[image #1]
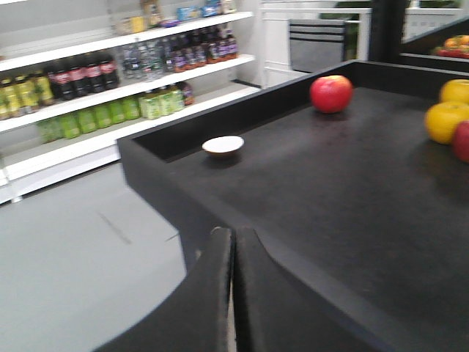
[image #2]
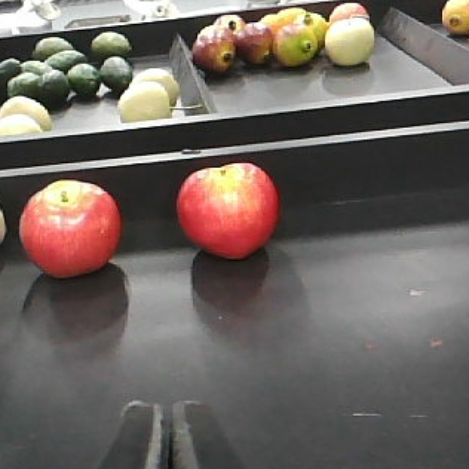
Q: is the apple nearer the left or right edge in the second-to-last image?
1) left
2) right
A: 2) right
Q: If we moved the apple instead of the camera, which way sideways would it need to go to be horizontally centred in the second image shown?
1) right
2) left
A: 1) right
